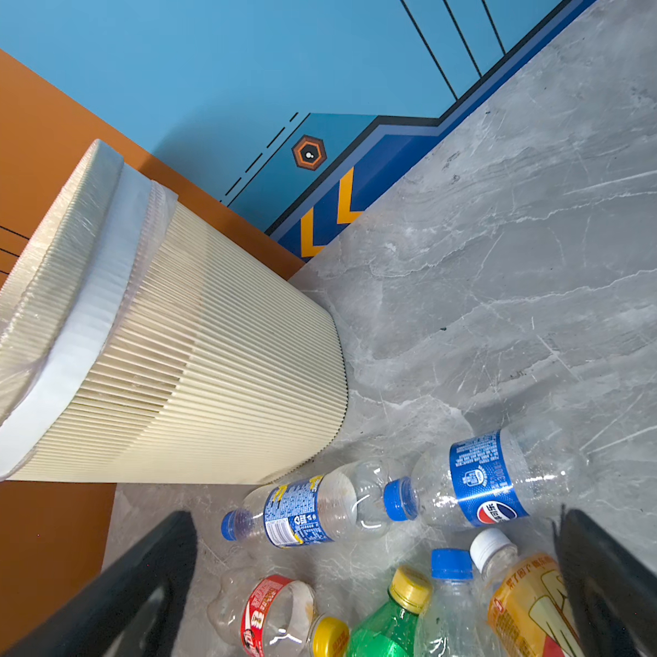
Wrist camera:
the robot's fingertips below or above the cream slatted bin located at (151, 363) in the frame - Below
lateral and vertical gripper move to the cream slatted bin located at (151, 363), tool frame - Left: 6.3 inches / down: 2.4 inches
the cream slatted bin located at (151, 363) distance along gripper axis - 6.6 inches
